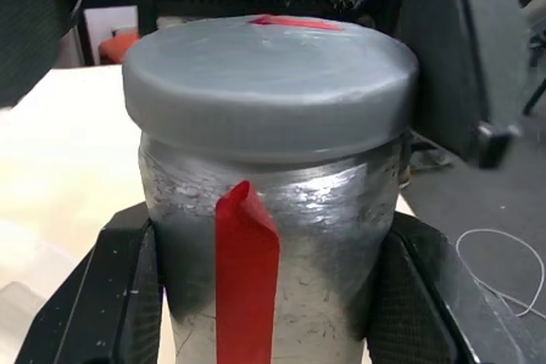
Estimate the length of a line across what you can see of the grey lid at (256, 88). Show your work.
Real size ≈ 4.2 cm
Edges: (123, 77), (411, 102)
Size in the image = √((411 - 123)² + (102 - 77)²) = 289 px
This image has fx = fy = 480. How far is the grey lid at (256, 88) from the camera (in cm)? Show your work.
Depth = focal length × real size / size in the image = 480 × 4.2 / 289 = 7.0 cm
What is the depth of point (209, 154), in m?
0.067
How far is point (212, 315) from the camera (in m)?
0.079
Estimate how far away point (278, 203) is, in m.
0.068
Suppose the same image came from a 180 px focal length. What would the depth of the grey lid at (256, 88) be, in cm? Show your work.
Depth = focal length × real size / size in the image = 180 × 4.2 / 289 = 2.6 cm
